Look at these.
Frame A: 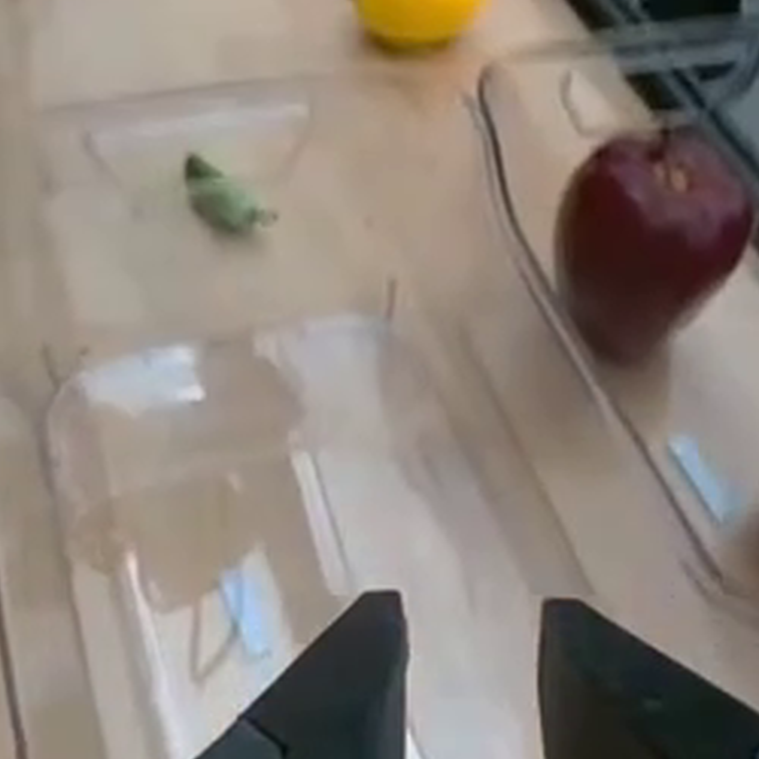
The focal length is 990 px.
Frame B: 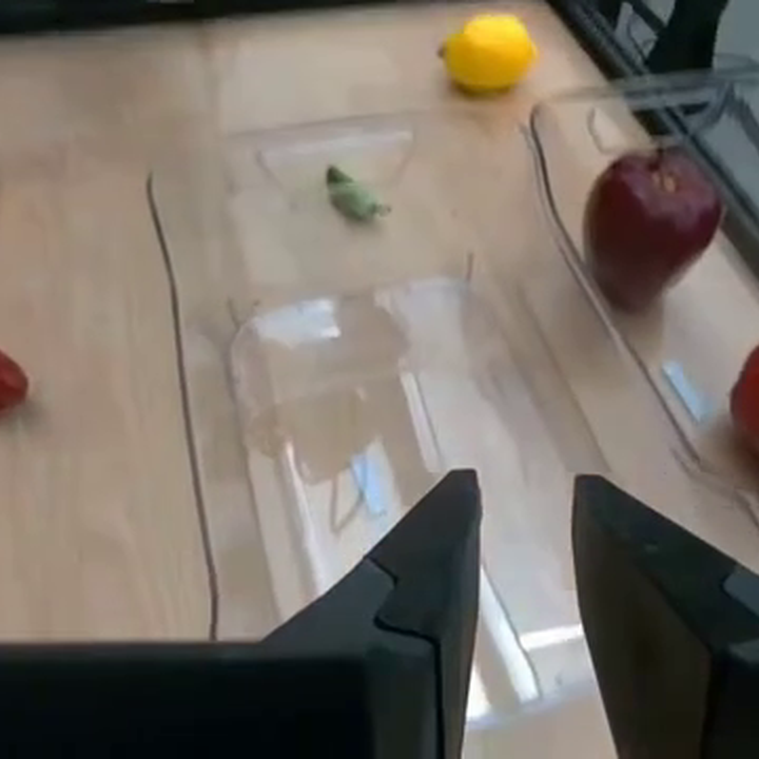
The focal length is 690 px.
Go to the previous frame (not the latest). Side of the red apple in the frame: right.
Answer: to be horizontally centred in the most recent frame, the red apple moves left.
